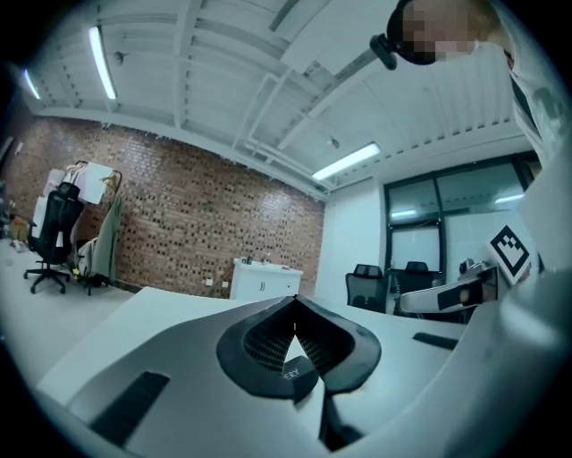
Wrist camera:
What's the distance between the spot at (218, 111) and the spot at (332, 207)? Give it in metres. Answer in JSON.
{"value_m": 2.85}
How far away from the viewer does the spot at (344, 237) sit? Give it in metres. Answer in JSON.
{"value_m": 2.54}
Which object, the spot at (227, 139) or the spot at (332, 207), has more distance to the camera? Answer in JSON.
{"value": "spot at (332, 207)"}
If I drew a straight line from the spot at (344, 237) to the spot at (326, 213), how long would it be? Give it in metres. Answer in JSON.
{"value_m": 0.82}
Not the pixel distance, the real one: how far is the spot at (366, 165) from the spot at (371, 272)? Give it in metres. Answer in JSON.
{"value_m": 2.02}
